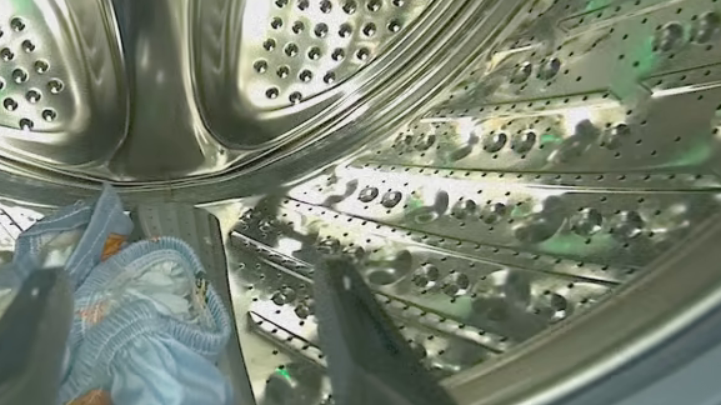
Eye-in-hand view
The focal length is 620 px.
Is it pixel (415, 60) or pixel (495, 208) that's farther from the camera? pixel (415, 60)
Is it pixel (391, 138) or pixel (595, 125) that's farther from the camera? pixel (391, 138)
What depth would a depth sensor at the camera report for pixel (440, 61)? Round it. 41 centimetres
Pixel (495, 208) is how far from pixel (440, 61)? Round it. 11 centimetres
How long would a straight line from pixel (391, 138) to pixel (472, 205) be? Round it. 8 centimetres
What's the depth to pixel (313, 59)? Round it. 41 centimetres
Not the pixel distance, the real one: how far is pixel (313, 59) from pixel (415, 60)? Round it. 7 centimetres
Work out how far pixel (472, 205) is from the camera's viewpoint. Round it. 36 centimetres
